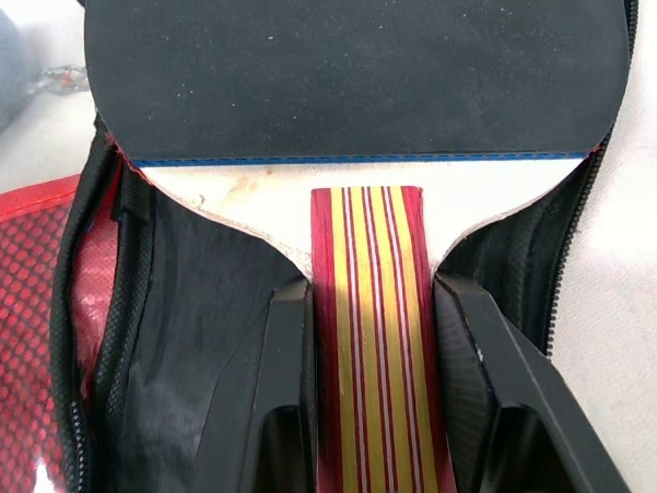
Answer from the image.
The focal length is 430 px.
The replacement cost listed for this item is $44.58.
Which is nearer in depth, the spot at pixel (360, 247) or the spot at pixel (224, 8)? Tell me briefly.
The spot at pixel (360, 247) is closer to the camera.

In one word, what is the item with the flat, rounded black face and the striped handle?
Paddle

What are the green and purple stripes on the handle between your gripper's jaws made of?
The handle's stripes aren't green and purple; they are yellow, dark red and white.

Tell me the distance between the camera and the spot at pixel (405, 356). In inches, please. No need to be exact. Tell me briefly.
The camera is 3 in from the spot at pixel (405, 356).

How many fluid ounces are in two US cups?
Two US cups hold 16 US fluid ounces.

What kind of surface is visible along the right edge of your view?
It is a plain, whitish surface with a slightly textured look.

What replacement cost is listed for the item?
$44.58

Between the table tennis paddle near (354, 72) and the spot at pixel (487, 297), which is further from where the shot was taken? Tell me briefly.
I'd go with the table tennis paddle near (354, 72).

